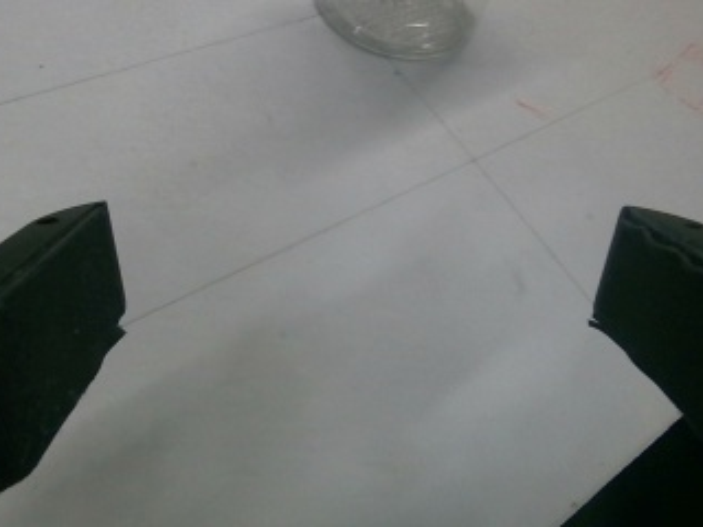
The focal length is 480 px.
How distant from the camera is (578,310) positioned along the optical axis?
0.162m

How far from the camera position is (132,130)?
0.159 metres

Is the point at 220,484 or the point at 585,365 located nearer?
the point at 220,484

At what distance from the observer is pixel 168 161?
156mm

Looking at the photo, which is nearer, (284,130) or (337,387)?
(337,387)

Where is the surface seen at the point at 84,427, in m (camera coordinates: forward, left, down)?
(0.116, 0.067, 0.041)

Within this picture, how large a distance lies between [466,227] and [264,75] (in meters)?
0.095

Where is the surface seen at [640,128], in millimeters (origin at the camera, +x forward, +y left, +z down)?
(208, -123, -58)

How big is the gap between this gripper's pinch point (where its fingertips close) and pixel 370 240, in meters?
0.051

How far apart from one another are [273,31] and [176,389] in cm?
14.6

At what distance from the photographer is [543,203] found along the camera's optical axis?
18.0 cm

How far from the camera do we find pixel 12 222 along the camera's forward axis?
13.6 centimetres

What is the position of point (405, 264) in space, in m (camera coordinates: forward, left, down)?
(0.156, -0.017, 0.000)

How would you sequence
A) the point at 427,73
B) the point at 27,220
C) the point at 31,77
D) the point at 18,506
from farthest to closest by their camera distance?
the point at 427,73
the point at 31,77
the point at 27,220
the point at 18,506

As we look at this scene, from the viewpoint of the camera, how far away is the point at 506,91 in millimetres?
203

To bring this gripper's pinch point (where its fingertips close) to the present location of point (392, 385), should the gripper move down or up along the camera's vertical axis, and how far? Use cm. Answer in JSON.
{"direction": "down", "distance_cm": 4.0}

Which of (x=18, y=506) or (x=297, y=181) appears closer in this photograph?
(x=18, y=506)

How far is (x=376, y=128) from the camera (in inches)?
7.10

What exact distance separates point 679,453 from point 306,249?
0.129 meters

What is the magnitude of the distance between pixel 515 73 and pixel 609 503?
166mm

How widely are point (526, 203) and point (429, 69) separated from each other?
7.0 cm

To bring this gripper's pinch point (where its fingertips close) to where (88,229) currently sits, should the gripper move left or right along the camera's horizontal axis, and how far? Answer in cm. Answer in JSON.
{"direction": "left", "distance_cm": 4.2}

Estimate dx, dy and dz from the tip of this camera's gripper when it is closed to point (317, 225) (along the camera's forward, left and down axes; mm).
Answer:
(49, 11, -8)

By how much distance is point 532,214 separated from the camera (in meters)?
0.176

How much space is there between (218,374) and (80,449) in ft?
0.123

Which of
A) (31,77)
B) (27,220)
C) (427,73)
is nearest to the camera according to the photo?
(27,220)

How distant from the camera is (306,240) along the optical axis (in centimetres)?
15.3
